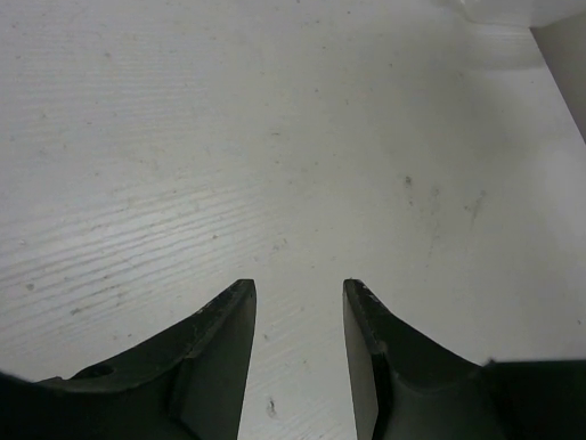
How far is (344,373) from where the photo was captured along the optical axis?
0.255m

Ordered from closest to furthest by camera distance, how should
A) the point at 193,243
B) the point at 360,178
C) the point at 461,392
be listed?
1. the point at 461,392
2. the point at 193,243
3. the point at 360,178

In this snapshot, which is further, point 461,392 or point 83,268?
point 83,268

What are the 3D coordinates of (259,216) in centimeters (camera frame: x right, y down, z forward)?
(-1.9, -0.2, 25.8)

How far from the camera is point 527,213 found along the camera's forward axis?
43.0 cm

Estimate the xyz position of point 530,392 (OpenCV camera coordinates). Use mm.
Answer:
(17, 13, 31)

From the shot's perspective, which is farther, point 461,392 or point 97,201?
point 97,201

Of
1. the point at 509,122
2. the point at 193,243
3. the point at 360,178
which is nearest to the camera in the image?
the point at 193,243

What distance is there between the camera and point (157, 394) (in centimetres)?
6.1

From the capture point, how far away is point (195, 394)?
0.261 ft

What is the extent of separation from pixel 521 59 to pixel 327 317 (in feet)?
1.509

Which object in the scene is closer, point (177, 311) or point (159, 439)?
point (159, 439)

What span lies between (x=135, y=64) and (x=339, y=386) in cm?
21.2

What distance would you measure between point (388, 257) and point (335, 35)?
0.585 feet

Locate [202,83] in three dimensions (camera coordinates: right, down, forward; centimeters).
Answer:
(-5.3, -8.0, 26.7)

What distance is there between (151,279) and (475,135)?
340mm

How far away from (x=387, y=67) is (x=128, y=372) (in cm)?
35.5

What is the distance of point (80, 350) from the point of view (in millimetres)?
188

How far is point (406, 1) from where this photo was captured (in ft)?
1.405

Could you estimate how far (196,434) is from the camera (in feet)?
0.260

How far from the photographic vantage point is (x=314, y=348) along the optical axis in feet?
0.818

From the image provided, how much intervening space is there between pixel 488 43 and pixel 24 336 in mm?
523

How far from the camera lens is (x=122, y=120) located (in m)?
0.232
